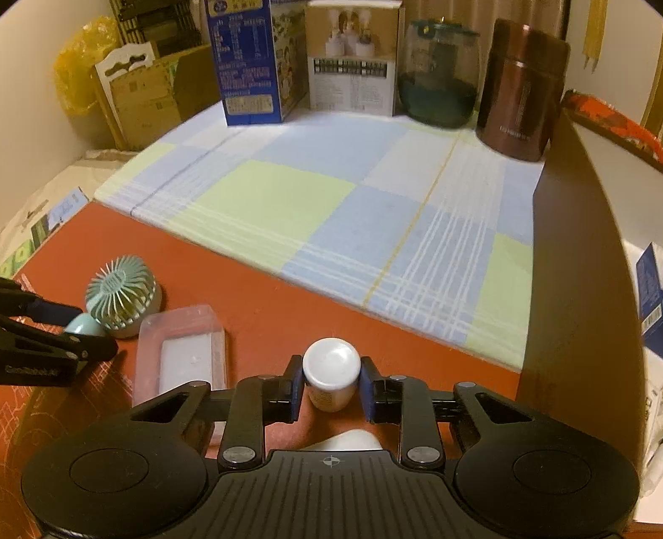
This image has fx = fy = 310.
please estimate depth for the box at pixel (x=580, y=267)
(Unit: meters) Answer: Its depth is about 0.135 m.
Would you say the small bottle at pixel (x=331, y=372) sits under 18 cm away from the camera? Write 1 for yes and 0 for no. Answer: 1
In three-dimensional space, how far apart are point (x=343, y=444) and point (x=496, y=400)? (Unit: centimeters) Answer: Straight line: 8.9 cm.
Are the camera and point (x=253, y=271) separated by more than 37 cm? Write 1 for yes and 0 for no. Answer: 0
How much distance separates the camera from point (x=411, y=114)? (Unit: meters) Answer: Close to 0.432 m.
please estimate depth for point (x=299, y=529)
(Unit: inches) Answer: Close to 1.4 in.
